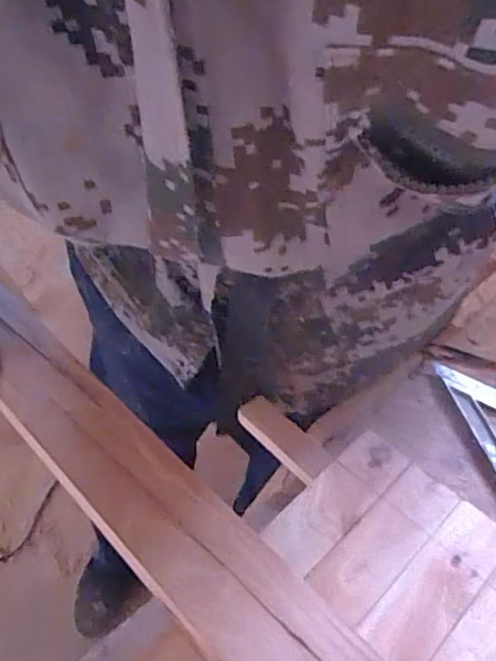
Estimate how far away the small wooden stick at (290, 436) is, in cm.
50.5
